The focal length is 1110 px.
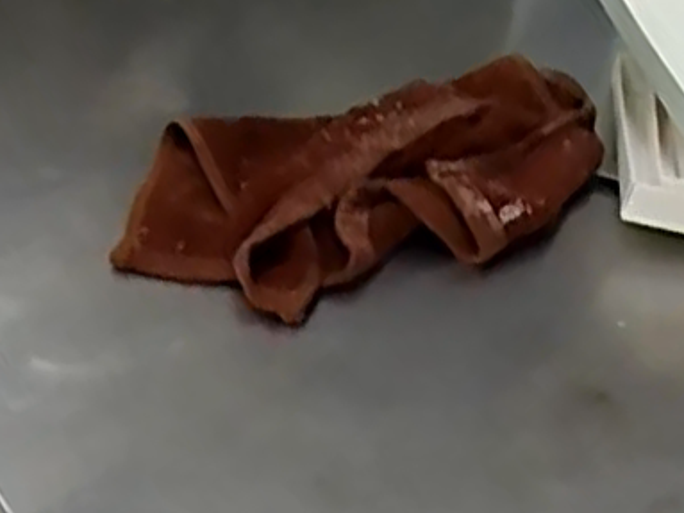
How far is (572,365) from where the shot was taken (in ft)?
1.573

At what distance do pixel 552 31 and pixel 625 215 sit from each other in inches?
16.68

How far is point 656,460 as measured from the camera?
431 mm

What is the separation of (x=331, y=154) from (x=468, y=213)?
0.245 feet

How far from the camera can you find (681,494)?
0.416 meters

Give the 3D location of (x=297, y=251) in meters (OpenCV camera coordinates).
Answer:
(-0.020, -0.002, 0.501)

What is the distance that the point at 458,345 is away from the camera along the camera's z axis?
49.1 cm

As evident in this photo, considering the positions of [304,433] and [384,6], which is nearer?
[304,433]

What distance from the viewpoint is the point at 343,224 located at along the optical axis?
1.695ft

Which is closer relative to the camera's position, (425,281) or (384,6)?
(425,281)

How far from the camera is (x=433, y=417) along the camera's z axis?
1.507 ft

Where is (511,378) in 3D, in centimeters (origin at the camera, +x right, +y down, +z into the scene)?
(7.3, 5.2, 47.5)

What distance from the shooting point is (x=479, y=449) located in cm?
44.2

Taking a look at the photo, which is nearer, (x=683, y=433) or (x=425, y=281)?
(x=683, y=433)

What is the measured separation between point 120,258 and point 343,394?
0.125 metres

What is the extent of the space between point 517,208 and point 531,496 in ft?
0.533

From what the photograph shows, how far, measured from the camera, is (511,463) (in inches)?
17.05

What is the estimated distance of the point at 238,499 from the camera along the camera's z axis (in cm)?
40.7

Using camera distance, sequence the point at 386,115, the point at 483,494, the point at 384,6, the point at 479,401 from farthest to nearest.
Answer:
1. the point at 384,6
2. the point at 386,115
3. the point at 479,401
4. the point at 483,494

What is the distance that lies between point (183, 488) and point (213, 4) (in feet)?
3.411

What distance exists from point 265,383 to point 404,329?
0.232 feet

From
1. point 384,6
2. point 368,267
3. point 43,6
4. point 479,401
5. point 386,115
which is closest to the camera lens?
point 479,401

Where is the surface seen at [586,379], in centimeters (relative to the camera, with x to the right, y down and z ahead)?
(10.5, 5.3, 47.2)
